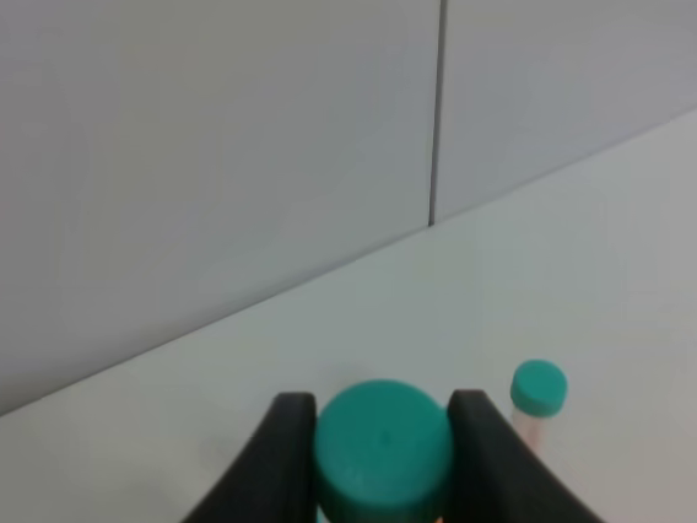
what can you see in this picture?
two teal caps, black gripper fingers, grey panels
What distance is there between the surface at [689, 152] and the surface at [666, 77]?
65 mm or so.
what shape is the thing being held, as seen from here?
it looks round from this angle.
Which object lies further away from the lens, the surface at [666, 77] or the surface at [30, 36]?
The surface at [666, 77] lies farther out.
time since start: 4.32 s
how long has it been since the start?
4.32 seconds
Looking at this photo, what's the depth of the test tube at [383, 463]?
I'd say 99 mm.
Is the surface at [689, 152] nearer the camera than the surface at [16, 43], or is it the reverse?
The surface at [16, 43] is the nearer one.
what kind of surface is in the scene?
it's a plain, pale surface.
